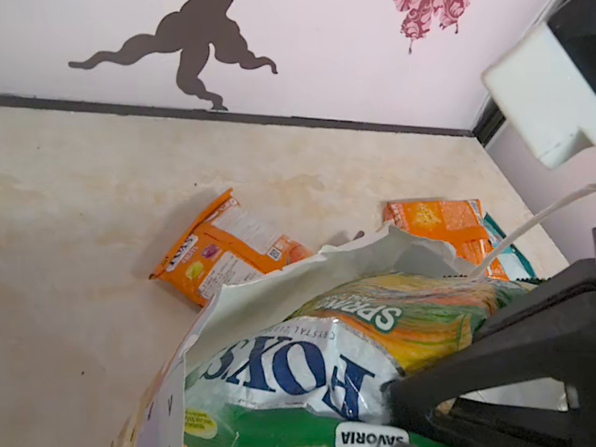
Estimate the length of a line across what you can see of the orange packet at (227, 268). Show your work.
Real size ≈ 10.4 cm
Edges: (200, 305), (263, 222)
Apparent size = √((263 − 200)² + (305 − 222)²) = 104 px
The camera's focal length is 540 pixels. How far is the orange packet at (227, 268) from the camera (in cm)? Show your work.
Distance = focal length × real size ÷ apparent size = 540 × 10.4 ÷ 104 = 54.0 cm
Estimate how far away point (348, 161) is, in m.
0.776
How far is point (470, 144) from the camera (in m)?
1.012
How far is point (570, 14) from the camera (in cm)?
12.7
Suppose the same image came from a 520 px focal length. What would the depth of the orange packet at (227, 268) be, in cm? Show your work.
Distance = focal length × real size ÷ apparent size = 520 × 10.4 ÷ 104 = 52.0 cm
